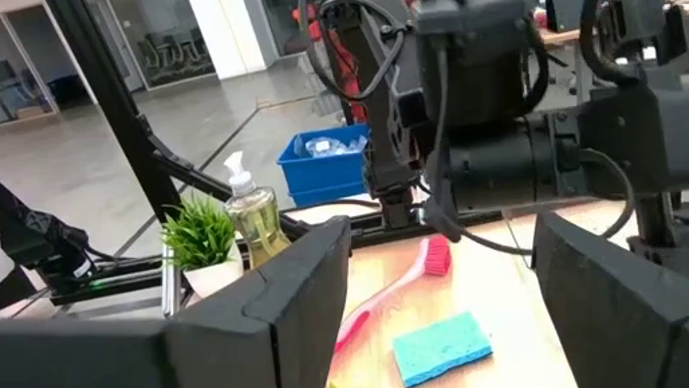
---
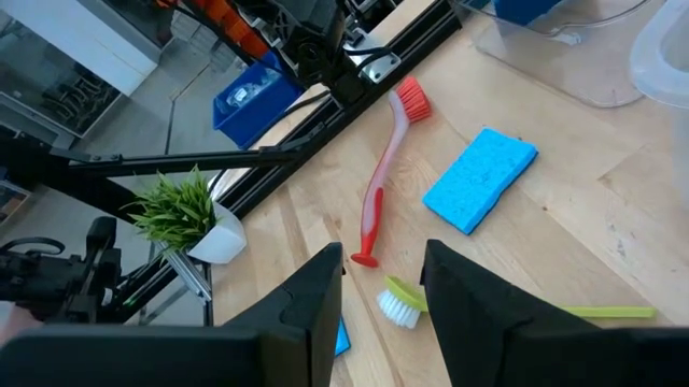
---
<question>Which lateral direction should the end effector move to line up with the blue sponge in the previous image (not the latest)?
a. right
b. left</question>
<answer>a.</answer>
